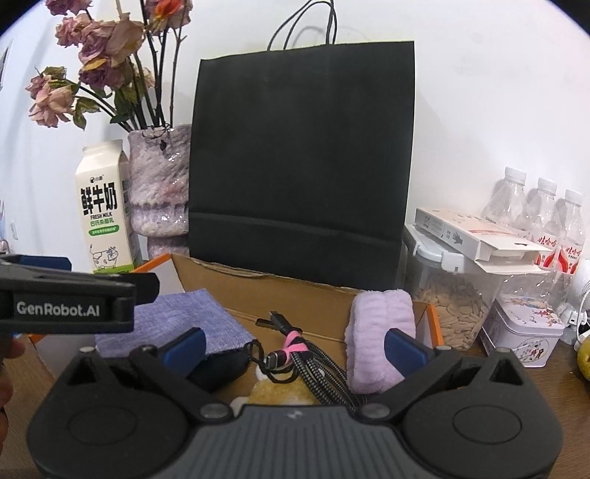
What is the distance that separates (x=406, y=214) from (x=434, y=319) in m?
0.174

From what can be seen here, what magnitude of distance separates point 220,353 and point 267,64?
0.291 m

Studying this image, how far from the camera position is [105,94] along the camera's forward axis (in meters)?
0.282

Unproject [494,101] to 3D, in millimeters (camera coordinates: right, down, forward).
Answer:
(268, -224, 248)

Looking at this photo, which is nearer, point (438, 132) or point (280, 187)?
point (280, 187)

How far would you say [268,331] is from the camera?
314 mm

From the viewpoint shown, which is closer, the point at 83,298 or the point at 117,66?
the point at 83,298

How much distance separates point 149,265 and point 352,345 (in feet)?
0.826

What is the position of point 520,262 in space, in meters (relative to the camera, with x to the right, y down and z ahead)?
(0.216, -0.003, 0.199)

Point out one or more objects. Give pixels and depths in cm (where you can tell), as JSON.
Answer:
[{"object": "tin", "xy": [524, 332], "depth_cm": 22.3}, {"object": "pink tie", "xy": [295, 348]}, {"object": "lilac fluffy towel roll", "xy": [380, 339]}, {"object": "black pouch", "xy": [218, 369], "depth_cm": 22.0}, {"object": "seed jar", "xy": [454, 295], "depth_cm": 25.6}, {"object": "folded blue-purple cloth", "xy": [177, 321], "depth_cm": 22.4}]

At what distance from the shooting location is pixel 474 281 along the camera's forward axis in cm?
24.3

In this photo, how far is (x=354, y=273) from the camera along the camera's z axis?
274 millimetres

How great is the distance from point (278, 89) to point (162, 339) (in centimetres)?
25.9

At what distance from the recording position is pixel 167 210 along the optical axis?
12.57 inches

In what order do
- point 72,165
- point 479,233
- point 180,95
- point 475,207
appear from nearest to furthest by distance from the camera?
1. point 479,233
2. point 475,207
3. point 180,95
4. point 72,165

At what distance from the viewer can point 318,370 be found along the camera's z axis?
0.603 ft

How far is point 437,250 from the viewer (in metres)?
0.242

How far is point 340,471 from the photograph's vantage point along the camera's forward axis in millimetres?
38
